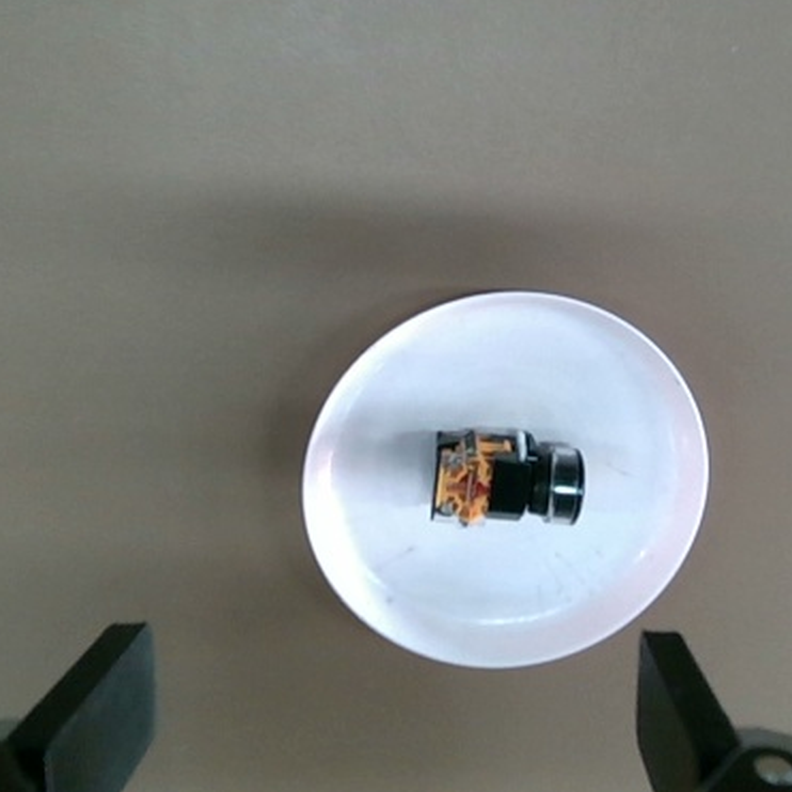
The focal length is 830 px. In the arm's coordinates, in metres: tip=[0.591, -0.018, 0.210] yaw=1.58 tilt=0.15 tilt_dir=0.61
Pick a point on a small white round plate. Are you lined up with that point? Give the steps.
Small white round plate: pixel (498, 592)
Spot straight below the gripper: (387, 373)
Offset right in the picture ≈ 0.051 m
Offset up in the picture ≈ -0.115 m
Picture right, in the arm's axes = (cos(yaw), sin(yaw)) = (cos(1.58), sin(1.58)) = (-0.009, 1.000)
Picture up, in the arm's axes = (-sin(yaw), cos(yaw)) = (-1.000, -0.009)
Move = offset right × picture right + offset up × picture up = 0.051 × (-0.009, 1.000) + (-0.115) × (-1.000, -0.009) = (0.115, 0.052) m
New position = tip + move = (0.591, -0.018) + (0.115, 0.052) = (0.706, 0.034) m
Distance to move = √(0.115² + 0.052²) = 0.126 m
Lined up (within 0.02 m)? 0.126 ≥ 0.02, so no
